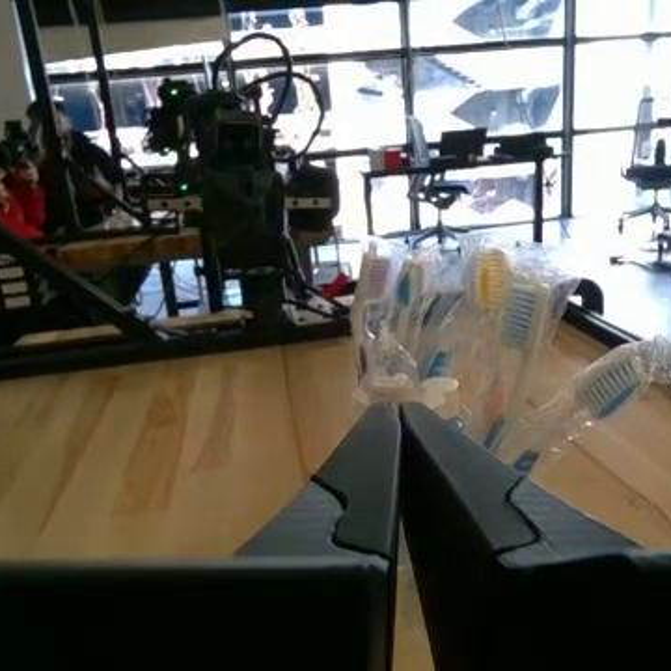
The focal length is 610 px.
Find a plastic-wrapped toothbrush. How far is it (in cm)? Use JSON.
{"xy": [640, 364], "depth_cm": 22.3}
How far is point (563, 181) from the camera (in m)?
4.298
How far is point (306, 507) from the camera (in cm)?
6.7
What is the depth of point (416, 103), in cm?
421.8
